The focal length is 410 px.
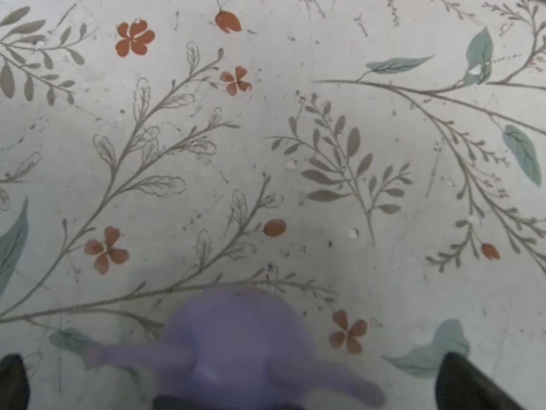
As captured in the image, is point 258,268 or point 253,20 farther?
point 253,20

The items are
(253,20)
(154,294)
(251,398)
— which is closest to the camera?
(251,398)

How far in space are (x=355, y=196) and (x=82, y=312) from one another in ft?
0.327

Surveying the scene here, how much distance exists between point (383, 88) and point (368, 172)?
0.034 meters

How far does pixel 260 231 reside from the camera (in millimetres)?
147

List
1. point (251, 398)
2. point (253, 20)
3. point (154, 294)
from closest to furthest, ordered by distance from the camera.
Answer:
point (251, 398) < point (154, 294) < point (253, 20)

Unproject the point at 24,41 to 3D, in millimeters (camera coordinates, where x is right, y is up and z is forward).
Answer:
(-100, 61, 150)

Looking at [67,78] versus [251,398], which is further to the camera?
[67,78]

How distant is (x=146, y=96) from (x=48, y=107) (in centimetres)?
3.7

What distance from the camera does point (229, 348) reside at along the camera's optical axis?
0.089 metres

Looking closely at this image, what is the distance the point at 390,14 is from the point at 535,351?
0.126m

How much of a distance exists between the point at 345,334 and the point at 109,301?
0.253ft

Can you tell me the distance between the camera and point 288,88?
0.160 meters

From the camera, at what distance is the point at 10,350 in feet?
0.421

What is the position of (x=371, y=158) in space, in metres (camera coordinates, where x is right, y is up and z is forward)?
(0.036, 0.017, 0.158)

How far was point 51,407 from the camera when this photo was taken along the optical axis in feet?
0.417

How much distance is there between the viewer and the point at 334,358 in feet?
0.464

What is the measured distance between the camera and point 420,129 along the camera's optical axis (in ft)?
0.536

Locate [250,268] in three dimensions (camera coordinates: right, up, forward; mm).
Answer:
(-8, -19, 144)

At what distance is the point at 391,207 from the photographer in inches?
6.11

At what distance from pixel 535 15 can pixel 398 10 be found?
0.061 meters

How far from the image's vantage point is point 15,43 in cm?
14.9

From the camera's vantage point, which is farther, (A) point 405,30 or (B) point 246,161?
(A) point 405,30
